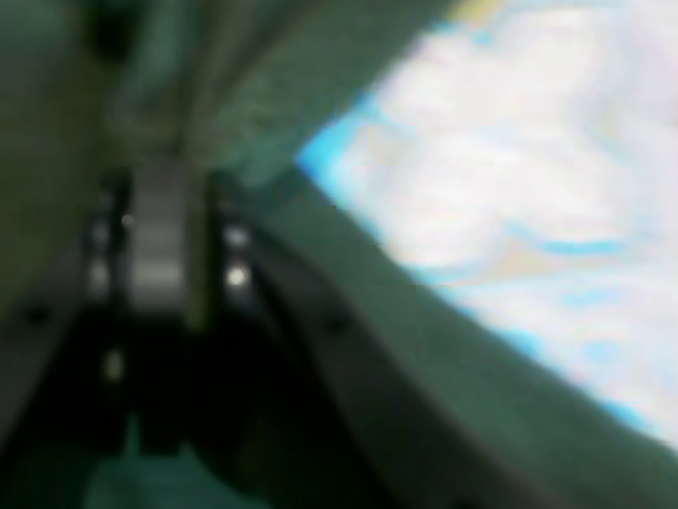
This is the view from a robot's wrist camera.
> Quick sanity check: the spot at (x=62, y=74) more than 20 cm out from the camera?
no
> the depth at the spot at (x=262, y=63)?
Roughly 0.161 m.
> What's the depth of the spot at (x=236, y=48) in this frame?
Close to 0.159 m.
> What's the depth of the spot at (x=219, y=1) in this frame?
I'd estimate 0.161 m.
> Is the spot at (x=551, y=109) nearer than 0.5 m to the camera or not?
yes
